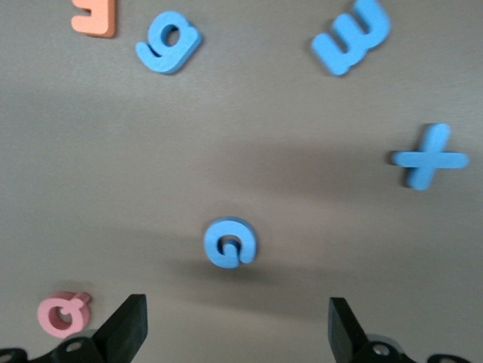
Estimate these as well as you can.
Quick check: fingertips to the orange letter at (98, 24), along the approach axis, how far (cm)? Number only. 1.6
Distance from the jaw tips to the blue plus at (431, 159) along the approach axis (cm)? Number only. 1.5
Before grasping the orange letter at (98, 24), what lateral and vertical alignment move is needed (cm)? left 7.6; up 15.4
